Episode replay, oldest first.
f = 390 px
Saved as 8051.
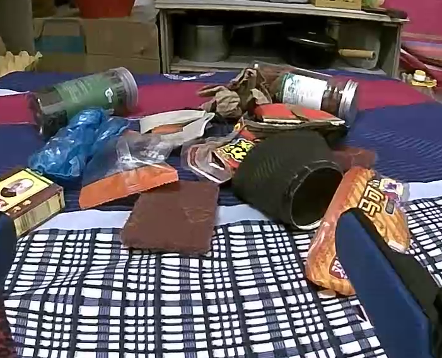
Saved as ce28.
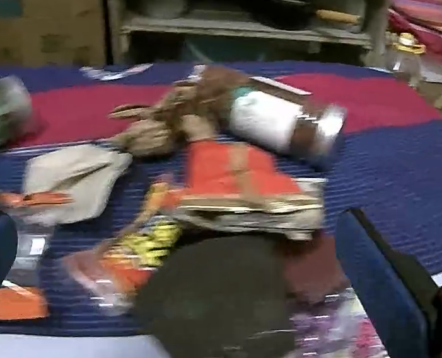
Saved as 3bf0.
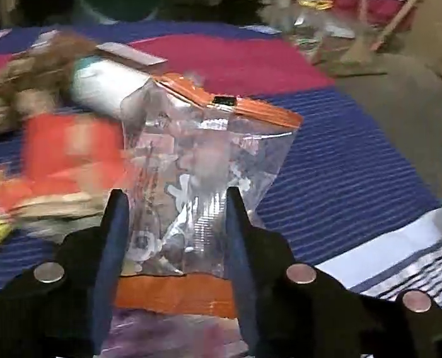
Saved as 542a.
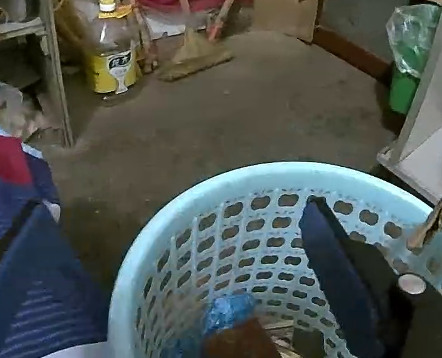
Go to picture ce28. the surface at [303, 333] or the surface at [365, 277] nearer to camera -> surface at [365, 277]
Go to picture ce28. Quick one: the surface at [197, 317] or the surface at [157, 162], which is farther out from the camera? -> surface at [157, 162]
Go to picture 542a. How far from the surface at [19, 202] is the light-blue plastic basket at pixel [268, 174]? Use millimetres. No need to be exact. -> 189
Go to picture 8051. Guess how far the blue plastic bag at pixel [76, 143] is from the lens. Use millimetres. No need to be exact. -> 325
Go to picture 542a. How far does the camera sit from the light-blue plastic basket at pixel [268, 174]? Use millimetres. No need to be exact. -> 284
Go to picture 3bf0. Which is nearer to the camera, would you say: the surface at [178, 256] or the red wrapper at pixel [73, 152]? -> surface at [178, 256]
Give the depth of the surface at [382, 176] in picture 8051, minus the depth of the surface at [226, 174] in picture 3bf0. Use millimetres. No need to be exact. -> 207
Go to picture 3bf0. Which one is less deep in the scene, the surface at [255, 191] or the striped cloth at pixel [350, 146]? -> surface at [255, 191]
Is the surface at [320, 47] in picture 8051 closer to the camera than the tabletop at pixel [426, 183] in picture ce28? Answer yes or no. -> no
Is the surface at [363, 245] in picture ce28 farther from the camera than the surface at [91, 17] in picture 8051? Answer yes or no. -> no
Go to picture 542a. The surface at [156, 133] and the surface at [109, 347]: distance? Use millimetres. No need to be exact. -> 989
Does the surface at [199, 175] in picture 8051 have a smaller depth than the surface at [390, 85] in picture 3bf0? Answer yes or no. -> yes
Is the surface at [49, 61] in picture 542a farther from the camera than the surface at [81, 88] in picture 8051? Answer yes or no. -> yes
